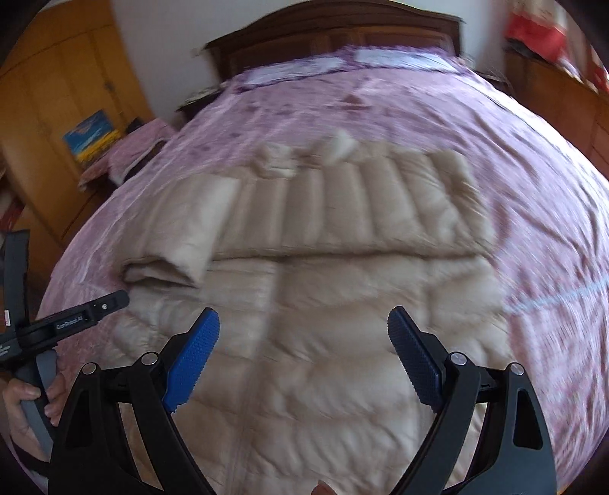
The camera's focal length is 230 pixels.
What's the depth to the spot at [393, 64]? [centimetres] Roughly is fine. The depth is 98 centimetres.
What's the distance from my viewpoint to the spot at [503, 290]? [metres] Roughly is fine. That's 0.17 metres.
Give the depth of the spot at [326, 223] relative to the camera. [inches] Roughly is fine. Roughly 9 inches.
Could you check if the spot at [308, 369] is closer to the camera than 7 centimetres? no
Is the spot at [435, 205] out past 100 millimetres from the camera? yes
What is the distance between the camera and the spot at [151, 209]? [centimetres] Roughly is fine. It's about 27 centimetres away.
